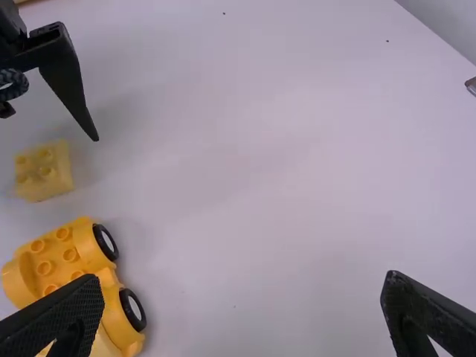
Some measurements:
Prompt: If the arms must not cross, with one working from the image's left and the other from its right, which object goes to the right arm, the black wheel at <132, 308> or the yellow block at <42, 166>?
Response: the black wheel

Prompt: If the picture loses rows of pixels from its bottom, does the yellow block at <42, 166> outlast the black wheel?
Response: yes

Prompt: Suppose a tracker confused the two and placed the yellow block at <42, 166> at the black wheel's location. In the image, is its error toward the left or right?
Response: right

